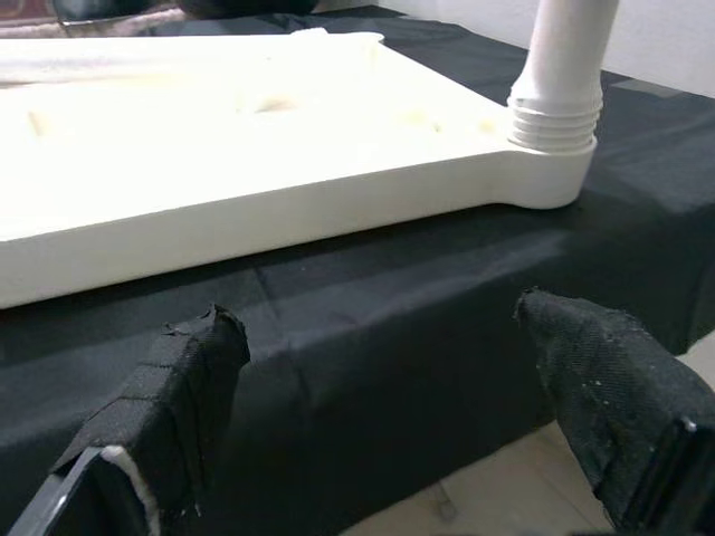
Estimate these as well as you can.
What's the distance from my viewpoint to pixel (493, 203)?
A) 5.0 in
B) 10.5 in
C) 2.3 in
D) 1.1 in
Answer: B
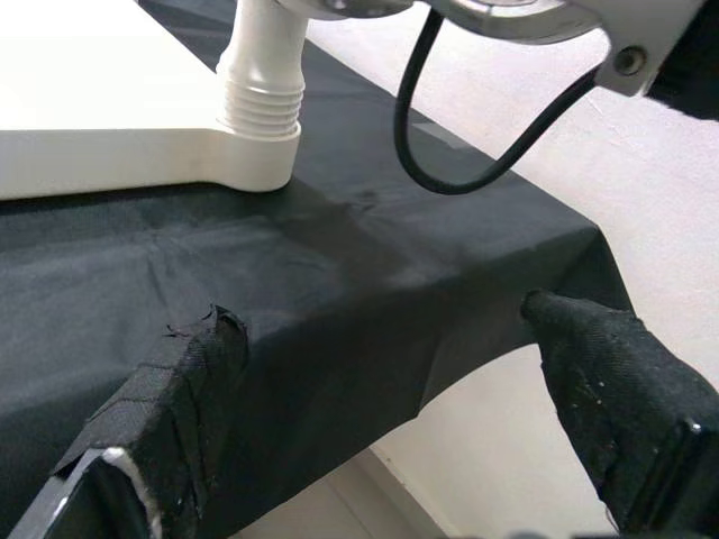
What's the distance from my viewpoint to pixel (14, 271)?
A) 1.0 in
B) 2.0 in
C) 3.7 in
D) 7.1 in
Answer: D
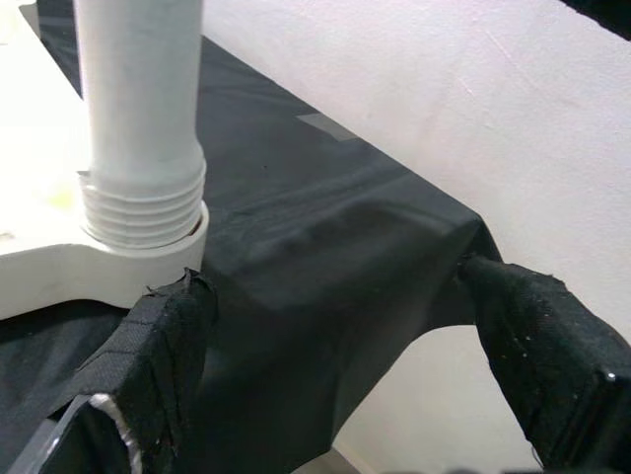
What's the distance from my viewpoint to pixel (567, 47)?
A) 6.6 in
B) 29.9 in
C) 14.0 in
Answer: C
